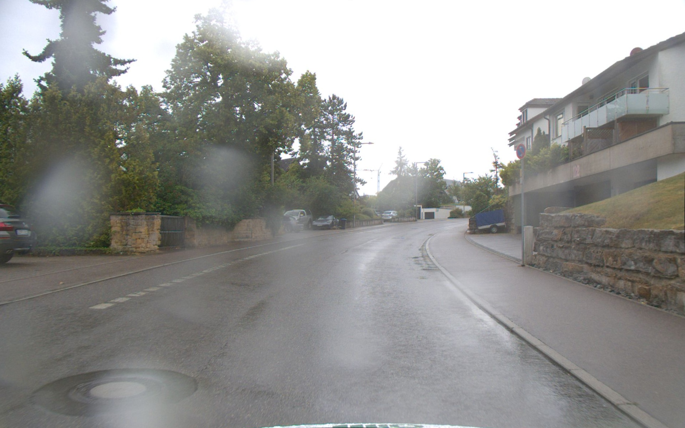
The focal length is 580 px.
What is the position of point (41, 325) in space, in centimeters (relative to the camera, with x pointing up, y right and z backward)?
(-143, -400, -753)

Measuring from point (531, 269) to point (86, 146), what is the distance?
571 inches

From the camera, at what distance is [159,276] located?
13485mm

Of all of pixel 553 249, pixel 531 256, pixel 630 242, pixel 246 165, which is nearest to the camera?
pixel 630 242

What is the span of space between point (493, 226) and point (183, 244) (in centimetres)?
2732

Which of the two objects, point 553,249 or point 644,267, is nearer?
point 644,267

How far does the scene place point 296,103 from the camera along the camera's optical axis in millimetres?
27249

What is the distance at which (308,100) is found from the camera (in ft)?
94.0

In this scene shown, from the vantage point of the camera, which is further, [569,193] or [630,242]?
[569,193]

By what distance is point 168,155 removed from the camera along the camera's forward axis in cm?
2329

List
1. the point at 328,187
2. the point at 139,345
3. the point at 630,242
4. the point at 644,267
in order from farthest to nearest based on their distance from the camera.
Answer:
the point at 328,187, the point at 630,242, the point at 644,267, the point at 139,345

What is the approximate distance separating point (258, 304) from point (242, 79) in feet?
56.9

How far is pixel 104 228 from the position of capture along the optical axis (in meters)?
18.9

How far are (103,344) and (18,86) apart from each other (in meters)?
16.7

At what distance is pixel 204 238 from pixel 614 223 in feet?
53.3

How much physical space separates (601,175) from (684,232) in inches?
763

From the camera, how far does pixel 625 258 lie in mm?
10548

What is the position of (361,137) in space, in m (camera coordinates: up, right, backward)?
(7.65, 1.48, -63.09)

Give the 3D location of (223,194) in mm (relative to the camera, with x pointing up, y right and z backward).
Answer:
(679, -5494, -25318)

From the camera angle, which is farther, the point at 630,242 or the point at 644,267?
the point at 630,242

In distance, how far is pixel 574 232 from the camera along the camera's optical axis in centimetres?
1368

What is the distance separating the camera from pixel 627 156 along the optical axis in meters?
20.6

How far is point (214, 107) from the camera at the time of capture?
83.5ft
